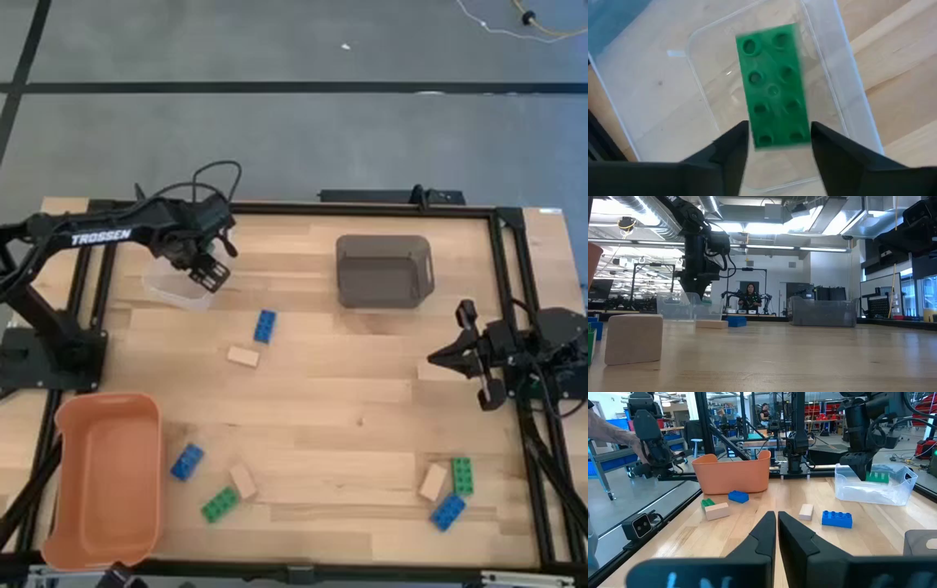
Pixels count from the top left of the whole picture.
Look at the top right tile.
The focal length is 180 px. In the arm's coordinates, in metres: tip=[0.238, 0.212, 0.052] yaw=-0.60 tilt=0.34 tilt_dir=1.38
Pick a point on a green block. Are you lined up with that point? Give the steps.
Green block: at (774, 84)
Spot straight below the gripper: (780, 130)
Gap right in the picture ≈ -0.003 m
Gap up in the picture ≈ 0.029 m
Picture right, in the arm's axes = (cos(yaw), sin(yaw)) = (cos(-0.60), sin(-0.60)) = (0.825, -0.565)
Picture up, in the arm's axes = (-sin(yaw), cos(yaw)) = (0.565, 0.825)
Move = gap right * picture right + gap up * picture up = -0.003 * (0.825, -0.565) + 0.029 * (0.565, 0.825) = (0.014, 0.026) m
Goal = tip + move = (0.238, 0.212) + (0.014, 0.026) = (0.252, 0.238) m
Length of the move = sqrt(0.014^2 + 0.026^2) = 0.030 m
Lined up (within 0.02 m)? 0.030 >= 0.02, so no
